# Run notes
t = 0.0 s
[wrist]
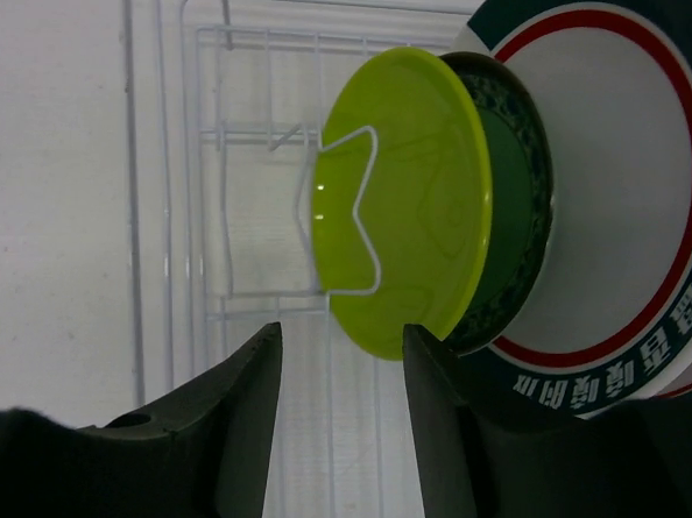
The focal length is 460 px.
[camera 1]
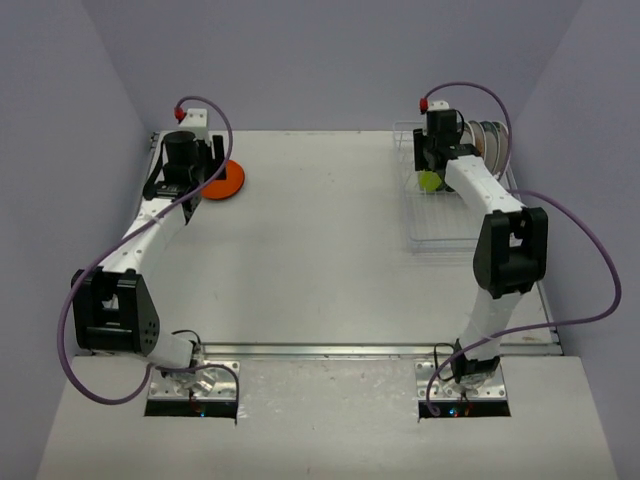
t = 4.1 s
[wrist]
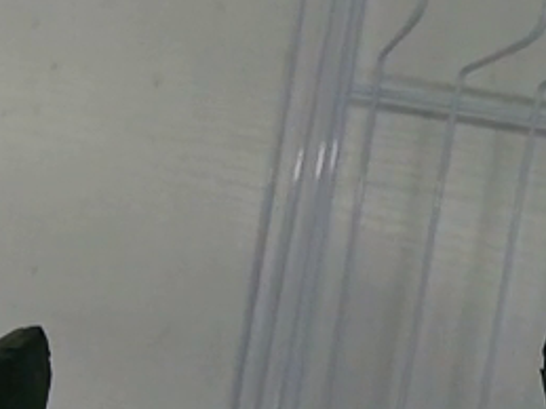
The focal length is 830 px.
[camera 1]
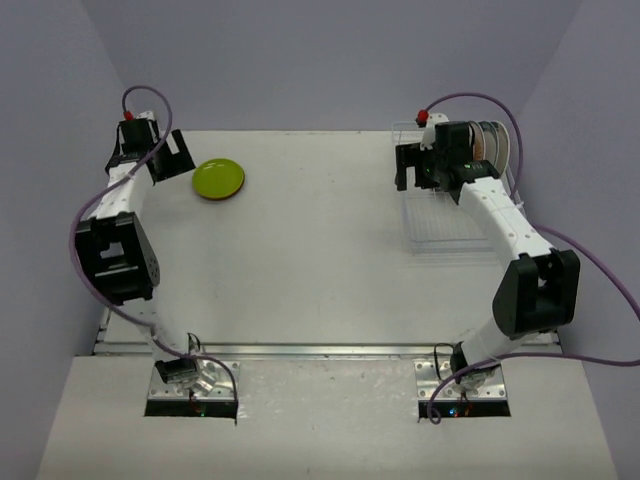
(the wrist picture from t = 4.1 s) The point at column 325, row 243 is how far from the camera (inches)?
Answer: About 13.2 inches.
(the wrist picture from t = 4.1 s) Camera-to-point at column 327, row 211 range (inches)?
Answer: About 13.3 inches.
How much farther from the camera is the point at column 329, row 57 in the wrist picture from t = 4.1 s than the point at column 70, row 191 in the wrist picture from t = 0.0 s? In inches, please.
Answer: 2.6 inches.
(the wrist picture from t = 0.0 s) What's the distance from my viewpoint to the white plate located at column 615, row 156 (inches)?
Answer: About 6.9 inches.
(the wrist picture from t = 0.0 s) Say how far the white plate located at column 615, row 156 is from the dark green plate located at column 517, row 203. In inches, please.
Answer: About 1.6 inches.
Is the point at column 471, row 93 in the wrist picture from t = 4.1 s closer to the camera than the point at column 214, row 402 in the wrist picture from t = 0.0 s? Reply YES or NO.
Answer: NO.
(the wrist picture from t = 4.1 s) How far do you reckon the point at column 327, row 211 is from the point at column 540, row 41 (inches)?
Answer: About 4.4 inches.
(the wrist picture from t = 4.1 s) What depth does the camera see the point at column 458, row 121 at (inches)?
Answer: About 13.2 inches.
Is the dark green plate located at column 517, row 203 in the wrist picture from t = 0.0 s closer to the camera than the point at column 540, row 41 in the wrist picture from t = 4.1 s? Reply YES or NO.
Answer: YES.
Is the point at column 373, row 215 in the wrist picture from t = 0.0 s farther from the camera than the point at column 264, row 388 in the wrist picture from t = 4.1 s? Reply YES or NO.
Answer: NO.
